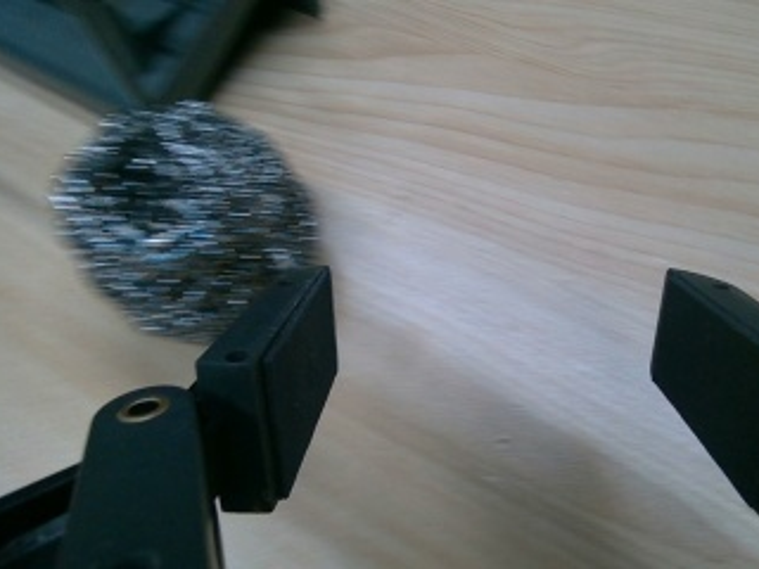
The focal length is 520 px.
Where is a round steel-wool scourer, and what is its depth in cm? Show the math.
Location: (181, 202)
Edge pixels: (95, 278), (269, 142)
Apparent size = √((269 - 95)² + (278 - 142)²) = 221 px
True size ≈ 5.6 cm
Depth = focal length × true size / apparent size = 520 × 5.6 / 221 = 13.2 cm
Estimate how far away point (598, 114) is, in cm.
18.7
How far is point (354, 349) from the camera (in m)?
0.146
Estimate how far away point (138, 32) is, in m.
0.180
